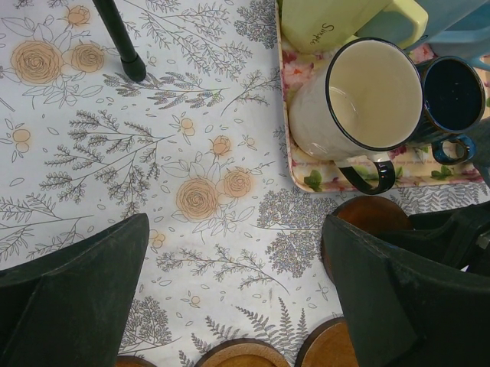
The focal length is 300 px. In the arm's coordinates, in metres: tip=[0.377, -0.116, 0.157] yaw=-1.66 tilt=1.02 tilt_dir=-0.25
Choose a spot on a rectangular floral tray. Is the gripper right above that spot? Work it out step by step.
Rectangular floral tray: pixel (417, 170)
Where the gripper would land: (198, 222)
Offset right in the picture ≈ 0.247 m
Offset up in the picture ≈ 0.061 m
Picture right, in the arm's axes = (cos(yaw), sin(yaw)) = (cos(-1.66), sin(-1.66)) = (-0.089, -0.996)
Picture up, in the arm's axes = (-sin(yaw), cos(yaw)) = (0.996, -0.089)
Move = offset right × picture right + offset up × picture up = 0.247 × (-0.089, -0.996) + 0.061 × (0.996, -0.089) = (0.039, -0.251) m
Goal = tip + move = (0.377, -0.116) + (0.039, -0.251) = (0.416, -0.367) m
Length of the move = √(0.039² + (-0.251)²) = 0.254 m
Lined up (within 0.02 m)? 0.254 ≥ 0.02, so no
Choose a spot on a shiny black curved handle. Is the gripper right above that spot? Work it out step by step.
Shiny black curved handle: pixel (385, 167)
Where the gripper would land: (198, 222)
Offset right in the picture ≈ 0.138 m
Offset up in the picture ≈ 0.044 m
Picture right, in the arm's axes = (cos(yaw), sin(yaw)) = (cos(-1.66), sin(-1.66)) = (-0.089, -0.996)
Picture up, in the arm's axes = (-sin(yaw), cos(yaw)) = (0.996, -0.089)
Move = offset right × picture right + offset up × picture up = 0.138 × (-0.089, -0.996) + 0.044 × (0.996, -0.089) = (0.032, -0.141) m
Goal = tip + move = (0.377, -0.116) + (0.032, -0.141) = (0.409, -0.257) m
Length of the move = √(0.032² + (-0.141)²) = 0.145 m
Lined up (within 0.02 m)? 0.145 ≥ 0.02, so no
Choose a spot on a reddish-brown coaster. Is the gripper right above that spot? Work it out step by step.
Reddish-brown coaster: pixel (327, 348)
Where the gripper would land: (198, 222)
Offset right in the picture ≈ 0.128 m
Offset up in the picture ≈ -0.122 m
Picture right, in the arm's axes = (cos(yaw), sin(yaw)) = (cos(-1.66), sin(-1.66)) = (-0.089, -0.996)
Picture up, in the arm's axes = (-sin(yaw), cos(yaw)) = (0.996, -0.089)
Move = offset right × picture right + offset up × picture up = 0.128 × (-0.089, -0.996) + (-0.122) × (0.996, -0.089) = (-0.133, -0.117) m
Goal = tip + move = (0.377, -0.116) + (-0.133, -0.117) = (0.244, -0.233) m
Length of the move = √((-0.133)² + (-0.117)²) = 0.177 m
Lined up (within 0.02 m)? 0.177 ≥ 0.02, so no
